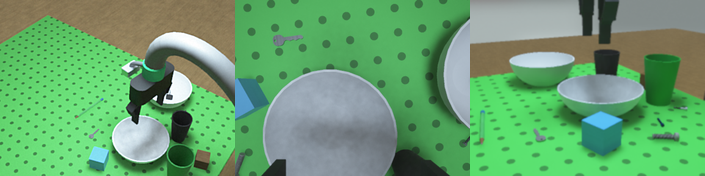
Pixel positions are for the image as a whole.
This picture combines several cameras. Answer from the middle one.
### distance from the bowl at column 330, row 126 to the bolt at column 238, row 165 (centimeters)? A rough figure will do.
approximately 17 centimeters

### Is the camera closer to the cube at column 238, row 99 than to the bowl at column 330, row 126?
yes

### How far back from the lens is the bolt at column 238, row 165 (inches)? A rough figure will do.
approximately 10 inches

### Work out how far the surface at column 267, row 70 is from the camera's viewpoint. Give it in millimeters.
approximately 270 millimeters

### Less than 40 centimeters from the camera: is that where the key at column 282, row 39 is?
yes

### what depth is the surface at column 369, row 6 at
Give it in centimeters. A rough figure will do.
approximately 28 centimeters

